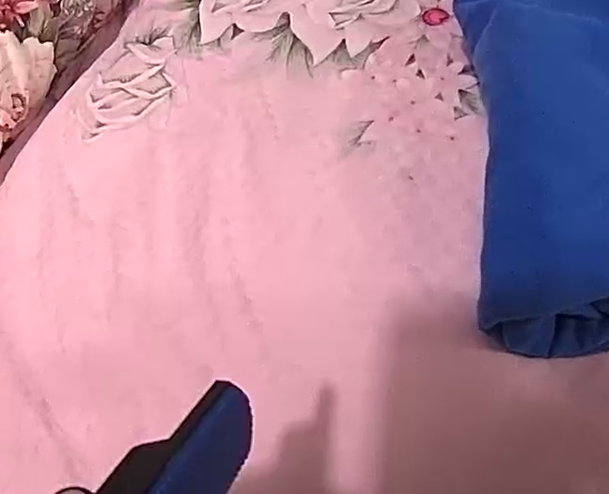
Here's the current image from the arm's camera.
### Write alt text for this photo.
A gripper reaches over a pink floral sheet with folded blue fabric on the right.

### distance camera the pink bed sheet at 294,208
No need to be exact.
Around 23 centimetres.

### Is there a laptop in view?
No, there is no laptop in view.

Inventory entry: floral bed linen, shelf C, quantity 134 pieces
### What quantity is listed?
134 pieces

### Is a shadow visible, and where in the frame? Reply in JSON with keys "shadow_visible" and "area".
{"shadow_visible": true, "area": "lower right"}

